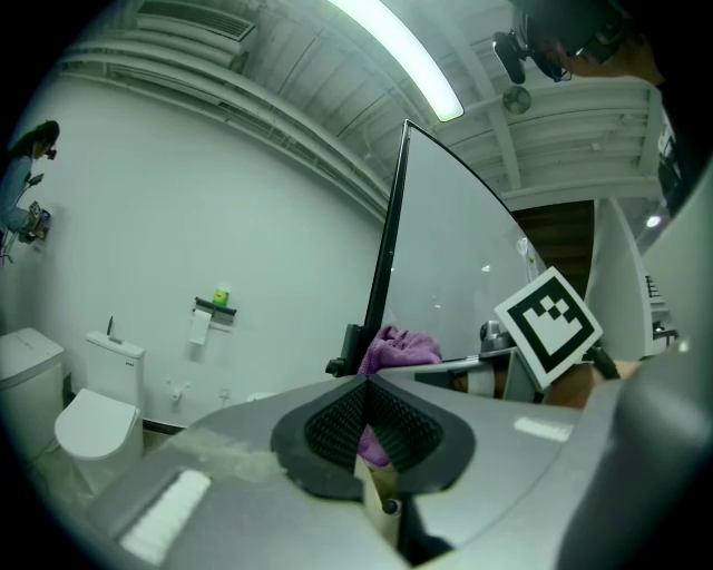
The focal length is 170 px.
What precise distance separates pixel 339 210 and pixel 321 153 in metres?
0.62

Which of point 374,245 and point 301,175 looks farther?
point 374,245

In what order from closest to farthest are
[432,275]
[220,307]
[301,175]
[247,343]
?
1. [432,275]
2. [220,307]
3. [247,343]
4. [301,175]

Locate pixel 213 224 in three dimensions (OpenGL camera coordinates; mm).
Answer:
(-1115, 493, -983)

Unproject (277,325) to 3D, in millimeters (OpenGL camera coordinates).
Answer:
(-673, -290, -1264)

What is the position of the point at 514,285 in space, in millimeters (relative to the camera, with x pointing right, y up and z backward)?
(493, 14, -437)

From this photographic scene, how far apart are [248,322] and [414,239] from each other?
1.31 m

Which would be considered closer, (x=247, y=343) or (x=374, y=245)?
(x=247, y=343)

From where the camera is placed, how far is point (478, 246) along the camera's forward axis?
36.5 centimetres

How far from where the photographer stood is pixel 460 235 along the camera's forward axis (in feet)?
1.11

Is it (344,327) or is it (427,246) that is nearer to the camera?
(427,246)

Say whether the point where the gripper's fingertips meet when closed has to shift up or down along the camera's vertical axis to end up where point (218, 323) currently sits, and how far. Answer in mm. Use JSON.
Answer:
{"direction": "down", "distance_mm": 187}

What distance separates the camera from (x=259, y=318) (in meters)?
1.18

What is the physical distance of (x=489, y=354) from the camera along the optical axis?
0.10m

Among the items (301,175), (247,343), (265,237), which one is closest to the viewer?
(247,343)

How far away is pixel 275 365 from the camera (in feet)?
3.99

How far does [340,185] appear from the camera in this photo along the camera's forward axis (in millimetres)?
1571

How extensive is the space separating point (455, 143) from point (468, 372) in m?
1.94

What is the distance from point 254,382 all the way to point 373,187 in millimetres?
2124

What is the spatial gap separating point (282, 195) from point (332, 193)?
58.5cm

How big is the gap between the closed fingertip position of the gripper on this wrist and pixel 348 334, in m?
0.11

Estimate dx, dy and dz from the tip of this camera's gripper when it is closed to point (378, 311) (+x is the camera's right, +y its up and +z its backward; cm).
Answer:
(1.5, 2.4, -12.0)

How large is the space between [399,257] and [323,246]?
4.774 ft

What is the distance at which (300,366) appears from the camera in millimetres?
1347

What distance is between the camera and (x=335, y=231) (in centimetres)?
169.9

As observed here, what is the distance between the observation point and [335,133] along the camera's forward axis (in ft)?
4.36

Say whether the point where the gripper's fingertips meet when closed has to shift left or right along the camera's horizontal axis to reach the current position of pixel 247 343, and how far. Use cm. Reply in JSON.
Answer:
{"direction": "left", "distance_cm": 86.5}
